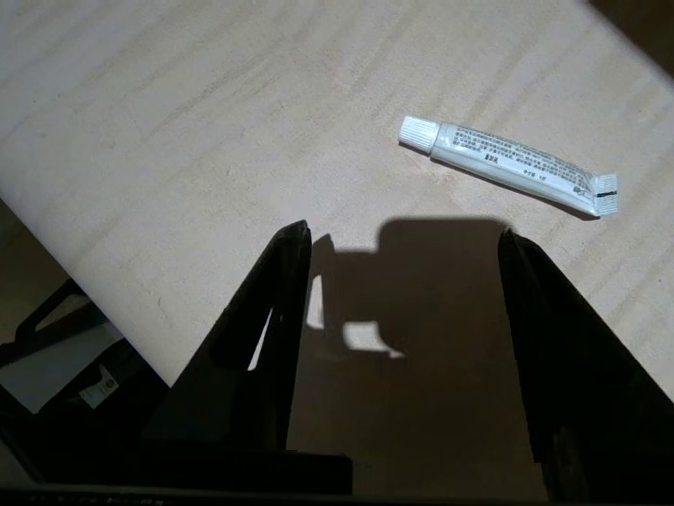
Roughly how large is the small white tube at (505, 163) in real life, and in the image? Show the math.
Physical size ≈ 7.6 cm
Edges: (400, 129), (617, 199)
Size in the image = √((617 - 400)² + (199 - 129)²) = 228 px
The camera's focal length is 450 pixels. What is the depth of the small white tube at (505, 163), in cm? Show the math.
Distance from the camera = focal length × physical size / size in the image = 450 × 7.6 / 228 = 15.0 cm
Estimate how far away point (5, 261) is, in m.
1.006
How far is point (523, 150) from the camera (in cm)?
15.3
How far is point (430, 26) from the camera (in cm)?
16.8
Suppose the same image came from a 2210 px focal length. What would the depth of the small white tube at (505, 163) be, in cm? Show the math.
Distance from the camera = focal length × physical size / size in the image = 2210 × 7.6 / 228 = 73.7 cm
